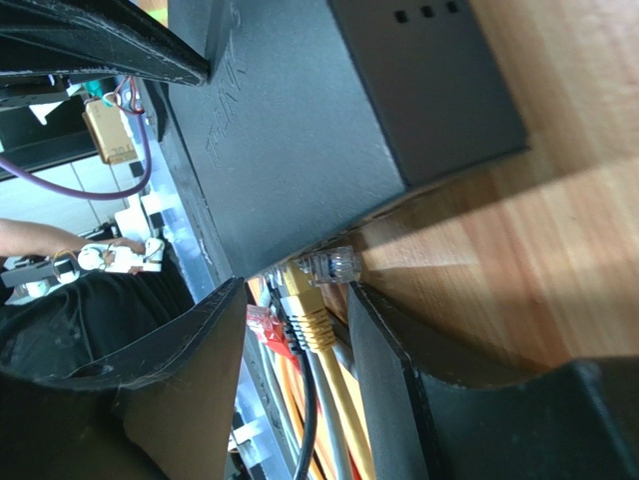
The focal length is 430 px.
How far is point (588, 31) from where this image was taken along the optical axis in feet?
0.188

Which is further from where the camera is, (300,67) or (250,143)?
(250,143)

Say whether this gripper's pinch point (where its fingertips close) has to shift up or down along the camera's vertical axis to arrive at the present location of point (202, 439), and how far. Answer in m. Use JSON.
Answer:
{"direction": "down", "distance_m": 0.024}

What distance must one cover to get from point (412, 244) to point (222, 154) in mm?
75

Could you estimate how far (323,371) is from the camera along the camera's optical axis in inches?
6.15

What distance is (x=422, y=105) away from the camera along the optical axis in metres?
0.064

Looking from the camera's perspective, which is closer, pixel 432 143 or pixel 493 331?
pixel 432 143

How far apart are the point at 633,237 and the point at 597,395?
3.8 cm

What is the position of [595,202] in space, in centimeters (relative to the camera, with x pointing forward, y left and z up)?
(6.5, -4.1, 0.6)

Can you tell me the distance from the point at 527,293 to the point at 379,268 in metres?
0.054

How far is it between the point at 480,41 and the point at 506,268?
0.042m

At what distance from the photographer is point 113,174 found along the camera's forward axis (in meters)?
3.995

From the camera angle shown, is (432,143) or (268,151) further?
(268,151)

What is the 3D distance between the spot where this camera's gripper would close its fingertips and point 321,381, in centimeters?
3.7

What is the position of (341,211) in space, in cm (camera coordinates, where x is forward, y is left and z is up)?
(7.9, -0.4, 0.5)

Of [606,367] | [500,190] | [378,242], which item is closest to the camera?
[606,367]

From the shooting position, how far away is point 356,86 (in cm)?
6.2

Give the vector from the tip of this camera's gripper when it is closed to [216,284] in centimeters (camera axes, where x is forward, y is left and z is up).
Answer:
(30.5, 10.4, -3.1)

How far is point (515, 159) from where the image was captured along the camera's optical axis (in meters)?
0.075

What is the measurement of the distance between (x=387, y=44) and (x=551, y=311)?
0.055m

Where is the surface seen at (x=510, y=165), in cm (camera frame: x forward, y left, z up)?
(7.6, -3.4, 1.3)

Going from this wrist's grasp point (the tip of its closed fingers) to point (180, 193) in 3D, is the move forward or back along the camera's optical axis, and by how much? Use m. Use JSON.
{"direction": "forward", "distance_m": 0.310}

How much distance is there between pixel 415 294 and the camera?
12.0cm

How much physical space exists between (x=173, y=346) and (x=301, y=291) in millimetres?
68

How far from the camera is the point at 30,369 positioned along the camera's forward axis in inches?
33.96

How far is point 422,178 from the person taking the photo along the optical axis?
0.061m

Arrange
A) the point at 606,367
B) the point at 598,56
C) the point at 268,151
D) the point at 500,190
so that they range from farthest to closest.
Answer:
1. the point at 268,151
2. the point at 500,190
3. the point at 598,56
4. the point at 606,367
